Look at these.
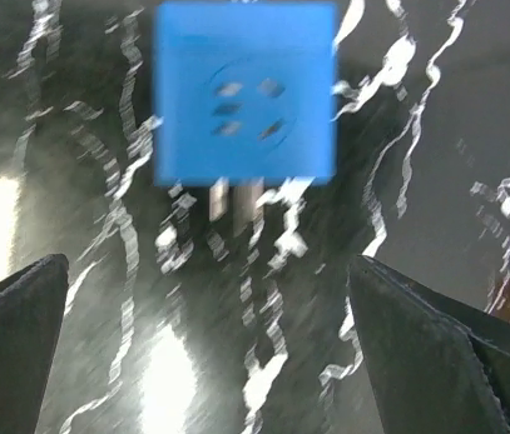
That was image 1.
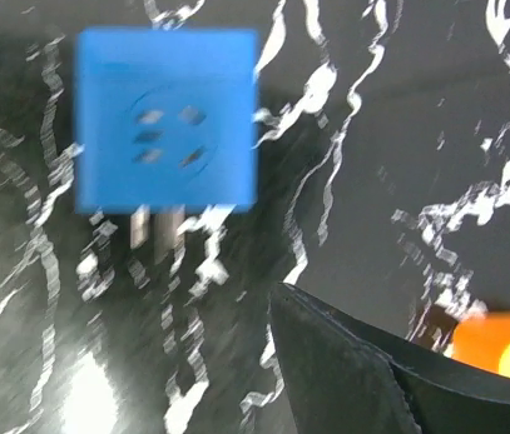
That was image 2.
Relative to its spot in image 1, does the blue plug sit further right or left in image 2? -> left
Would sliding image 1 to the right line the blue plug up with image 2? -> no
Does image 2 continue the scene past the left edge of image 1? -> no
